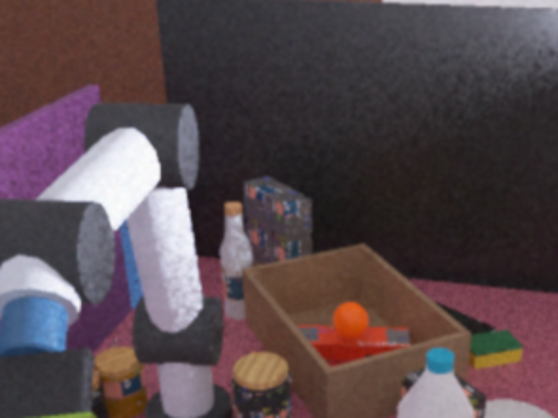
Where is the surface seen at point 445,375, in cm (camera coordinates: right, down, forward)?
(18.3, 18.2, 81.7)

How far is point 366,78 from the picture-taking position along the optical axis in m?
1.548

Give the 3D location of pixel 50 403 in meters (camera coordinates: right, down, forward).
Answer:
(-0.201, 0.172, 0.678)

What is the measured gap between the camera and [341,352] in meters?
1.318

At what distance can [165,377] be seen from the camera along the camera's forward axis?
3.794 ft

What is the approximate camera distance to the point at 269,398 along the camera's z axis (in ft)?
3.628

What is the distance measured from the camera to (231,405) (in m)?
1.211

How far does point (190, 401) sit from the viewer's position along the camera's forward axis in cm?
116.5

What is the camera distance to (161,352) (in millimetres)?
1119

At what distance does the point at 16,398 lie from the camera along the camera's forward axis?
68.5 cm

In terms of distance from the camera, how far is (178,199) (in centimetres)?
101.1
